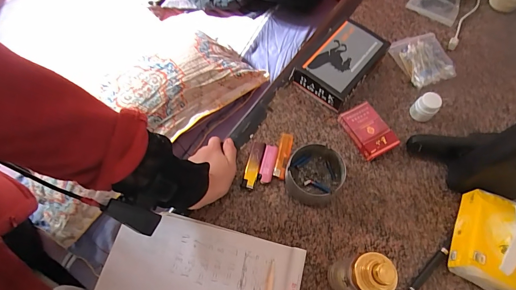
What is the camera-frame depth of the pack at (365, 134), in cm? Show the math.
Opposite edges: (352, 107), (384, 153)
True size parallel to the image plane ≈ 9.4 cm
Size in the image = √((384 - 352)² + (153 - 107)²) = 56 px
Focal length ≈ 300 px
Depth = focal length × true size / size in the image = 300 × 9.4 / 56 = 50.4 cm
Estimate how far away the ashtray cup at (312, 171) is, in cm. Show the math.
Opposite edges: (284, 174), (346, 174)
True size parallel to the image plane ≈ 9.6 cm
Size in the image = 346 - 284 = 62 px
Depth = focal length × true size / size in the image = 300 × 9.6 / 62 = 46.5 cm
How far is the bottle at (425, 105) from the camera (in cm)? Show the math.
Opposite edges: (413, 119), (438, 94)
True size parallel to the image plane ≈ 6.1 cm
Size in the image = √((438 - 413)² + (119 - 94)²) = 35 px
Depth = focal length × true size / size in the image = 300 × 6.1 / 35 = 52.3 cm
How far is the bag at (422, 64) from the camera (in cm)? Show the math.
Opposite edges: (406, 37), (436, 83)
True size parallel to the image plane ≈ 10.3 cm
Size in the image = √((436 - 406)² + (83 - 37)²) = 55 px
Depth = focal length × true size / size in the image = 300 × 10.3 / 55 = 56.2 cm
